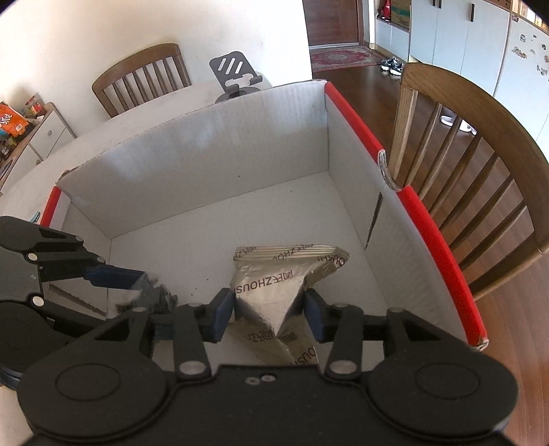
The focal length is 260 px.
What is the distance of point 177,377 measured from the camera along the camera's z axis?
5.2 centimetres

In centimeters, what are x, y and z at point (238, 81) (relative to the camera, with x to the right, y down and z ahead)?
(-4.6, -22.8, 33.1)

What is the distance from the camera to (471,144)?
0.352 m

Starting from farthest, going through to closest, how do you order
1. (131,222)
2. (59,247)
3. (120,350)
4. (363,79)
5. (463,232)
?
(363,79)
(463,232)
(131,222)
(59,247)
(120,350)

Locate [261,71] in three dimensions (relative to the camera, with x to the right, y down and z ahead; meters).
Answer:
(-0.035, -0.772, 1.033)

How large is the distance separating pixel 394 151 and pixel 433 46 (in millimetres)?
1736

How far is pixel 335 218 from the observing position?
23.2cm

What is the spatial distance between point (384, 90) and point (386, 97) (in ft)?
0.427

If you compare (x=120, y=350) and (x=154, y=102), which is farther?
(x=154, y=102)

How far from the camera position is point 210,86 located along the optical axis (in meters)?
0.438

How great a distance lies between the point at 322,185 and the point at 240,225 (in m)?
0.092

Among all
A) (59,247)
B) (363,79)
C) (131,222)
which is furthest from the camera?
(363,79)

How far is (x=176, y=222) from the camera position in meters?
0.262

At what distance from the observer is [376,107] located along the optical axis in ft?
4.999

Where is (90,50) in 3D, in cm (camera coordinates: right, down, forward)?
(-79.6, -82.3, 69.4)

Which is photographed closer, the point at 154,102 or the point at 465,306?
the point at 465,306

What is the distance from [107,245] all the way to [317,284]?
239 millimetres

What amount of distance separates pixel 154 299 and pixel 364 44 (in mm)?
3177

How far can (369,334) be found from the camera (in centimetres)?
8.5

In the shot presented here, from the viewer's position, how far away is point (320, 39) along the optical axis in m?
2.120

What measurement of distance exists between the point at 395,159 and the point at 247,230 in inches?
20.36

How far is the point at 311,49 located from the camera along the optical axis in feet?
7.164

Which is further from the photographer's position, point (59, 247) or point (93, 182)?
point (93, 182)
